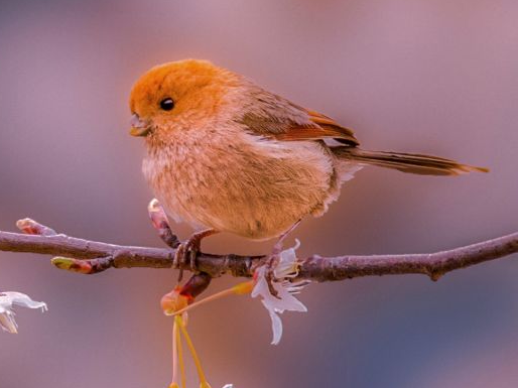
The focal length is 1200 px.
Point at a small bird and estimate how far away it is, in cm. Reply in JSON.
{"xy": [247, 153], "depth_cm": 37.9}
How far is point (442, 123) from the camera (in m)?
0.504
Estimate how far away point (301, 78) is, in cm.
50.8
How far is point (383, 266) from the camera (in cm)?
32.4
